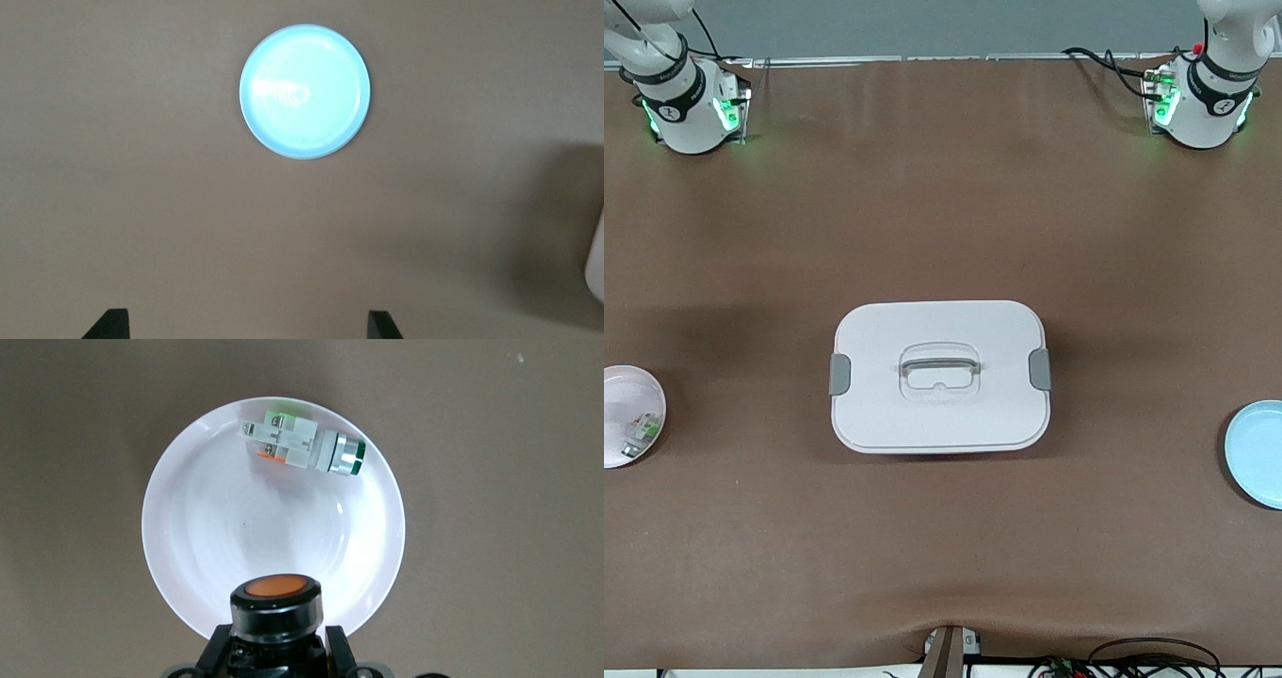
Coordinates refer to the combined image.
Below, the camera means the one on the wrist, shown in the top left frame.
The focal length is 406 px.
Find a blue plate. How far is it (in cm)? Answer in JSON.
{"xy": [304, 90], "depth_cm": 58.6}
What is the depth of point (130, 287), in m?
0.69
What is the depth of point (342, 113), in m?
0.58
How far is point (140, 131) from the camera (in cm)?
64.5
